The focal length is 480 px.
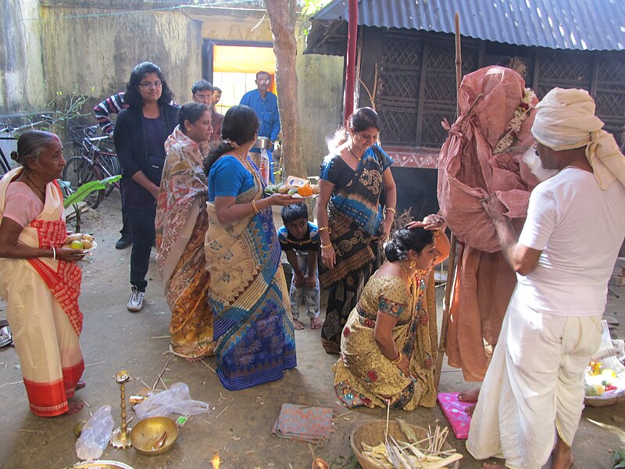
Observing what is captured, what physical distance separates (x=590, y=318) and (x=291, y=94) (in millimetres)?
4889

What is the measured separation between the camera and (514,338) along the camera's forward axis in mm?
2312

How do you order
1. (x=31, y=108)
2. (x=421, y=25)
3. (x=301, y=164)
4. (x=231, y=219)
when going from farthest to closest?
(x=31, y=108) > (x=301, y=164) > (x=421, y=25) > (x=231, y=219)

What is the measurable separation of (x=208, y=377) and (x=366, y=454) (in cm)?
139

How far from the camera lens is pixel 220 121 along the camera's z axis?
4.64m

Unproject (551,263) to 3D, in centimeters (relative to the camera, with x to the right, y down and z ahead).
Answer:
(105, 13, 212)

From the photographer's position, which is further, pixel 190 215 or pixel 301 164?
pixel 301 164

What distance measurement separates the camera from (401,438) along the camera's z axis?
274cm

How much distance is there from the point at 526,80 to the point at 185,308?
5.21 m

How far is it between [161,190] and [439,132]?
3.95 metres

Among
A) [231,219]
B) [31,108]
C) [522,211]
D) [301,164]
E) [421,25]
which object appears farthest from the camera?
[31,108]

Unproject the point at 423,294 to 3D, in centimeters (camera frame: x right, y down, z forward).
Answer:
(73, 39, 318)

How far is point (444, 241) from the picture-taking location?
3104 mm

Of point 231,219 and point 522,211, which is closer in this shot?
point 522,211

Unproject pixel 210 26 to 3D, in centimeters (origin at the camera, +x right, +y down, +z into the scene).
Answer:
(-213, -435, 1007)

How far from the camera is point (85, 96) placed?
9812mm

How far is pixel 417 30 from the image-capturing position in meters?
5.60

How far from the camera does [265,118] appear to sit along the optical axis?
7.96 meters

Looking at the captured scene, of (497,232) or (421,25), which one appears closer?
(497,232)

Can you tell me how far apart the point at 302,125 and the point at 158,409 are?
26.9 ft

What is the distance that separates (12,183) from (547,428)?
3.02 metres

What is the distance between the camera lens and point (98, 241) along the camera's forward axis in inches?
264

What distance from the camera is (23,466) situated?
256cm
